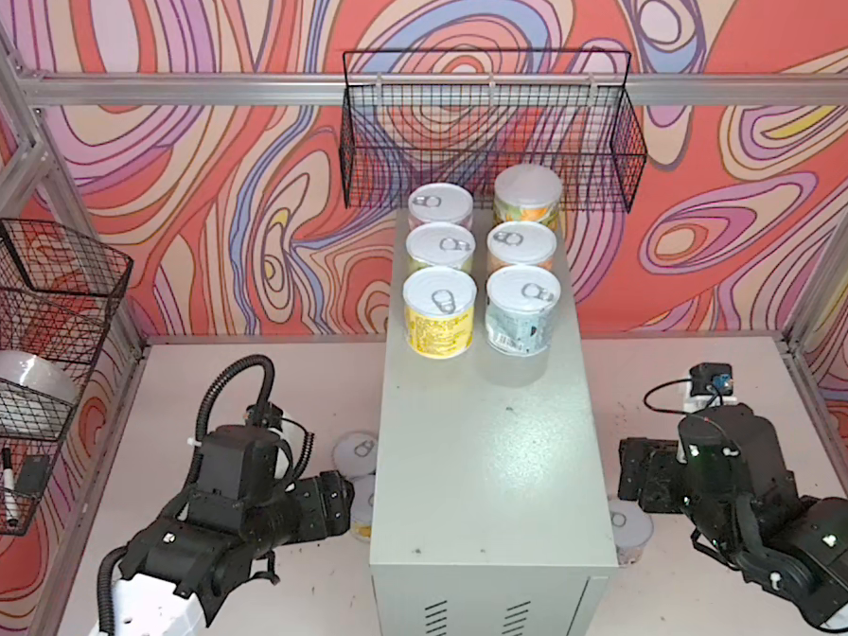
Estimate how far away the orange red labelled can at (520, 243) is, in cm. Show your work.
Endpoints: (485, 243), (555, 243)
Actual size ≈ 7.6 cm
Size in pixels = 555 - 485 = 70 px
Focal length ≈ 690 px
Depth = focal length * actual size / size in pixels = 690 * 7.6 / 70 = 74.9 cm
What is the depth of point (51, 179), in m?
0.977
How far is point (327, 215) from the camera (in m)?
1.099
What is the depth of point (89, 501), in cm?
107.1
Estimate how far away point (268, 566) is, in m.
0.682
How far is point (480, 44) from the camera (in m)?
0.909
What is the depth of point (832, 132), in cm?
100.3
